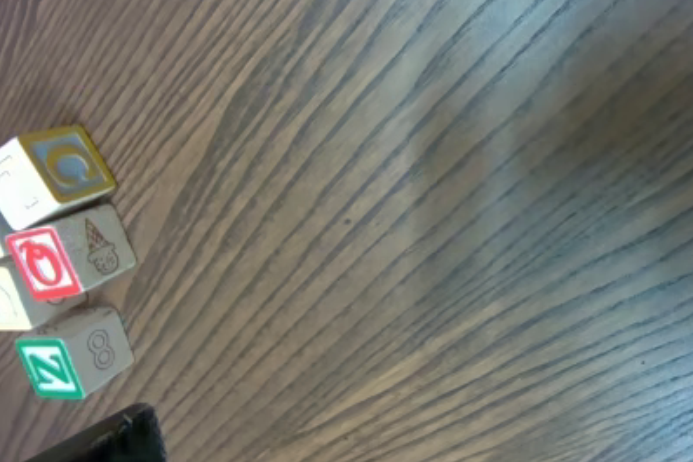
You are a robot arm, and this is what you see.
Question: Which side edge of the image is the pale block @ <75, 353> not close to, right or left?
Answer: right

Question: Which side should I shove the pale block @ <75, 353> from, right or left, so it slides out of the frame across the more distant side edge?
Answer: left

